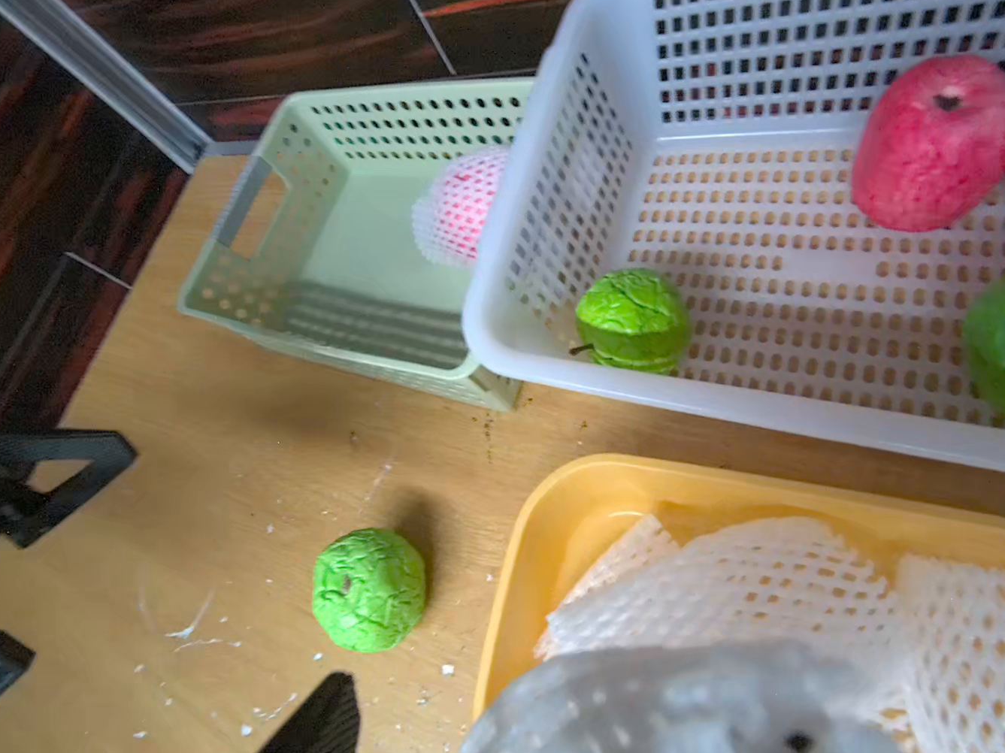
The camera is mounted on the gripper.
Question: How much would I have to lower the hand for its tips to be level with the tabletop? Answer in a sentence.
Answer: I'd estimate 21.5 centimeters.

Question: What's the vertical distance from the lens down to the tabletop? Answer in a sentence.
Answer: The camera is at 31.5 centimeters.

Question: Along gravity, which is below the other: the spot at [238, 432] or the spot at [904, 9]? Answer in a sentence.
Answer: It's the spot at [238, 432].

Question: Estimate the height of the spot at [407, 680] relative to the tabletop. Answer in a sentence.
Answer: It's 0.0 centimeters up.

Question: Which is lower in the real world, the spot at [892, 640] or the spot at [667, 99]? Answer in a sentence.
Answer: The spot at [667, 99] is lower.

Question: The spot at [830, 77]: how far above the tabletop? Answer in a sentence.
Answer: It's 3.4 centimeters up.

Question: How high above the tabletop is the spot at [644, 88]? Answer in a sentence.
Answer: Its height is 4.3 centimeters.

